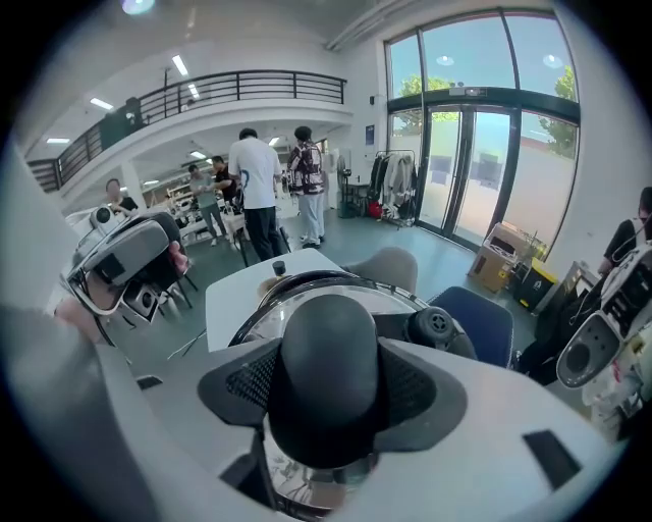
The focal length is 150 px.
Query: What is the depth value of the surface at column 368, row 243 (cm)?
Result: 296.1 cm
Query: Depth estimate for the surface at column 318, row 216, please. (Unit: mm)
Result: 2620 mm
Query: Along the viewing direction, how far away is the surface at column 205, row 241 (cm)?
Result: 341.3 cm
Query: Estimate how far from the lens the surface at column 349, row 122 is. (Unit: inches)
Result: 148.7 in
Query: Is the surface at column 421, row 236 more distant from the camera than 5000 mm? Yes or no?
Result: no
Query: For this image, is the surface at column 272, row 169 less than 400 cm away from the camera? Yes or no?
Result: yes
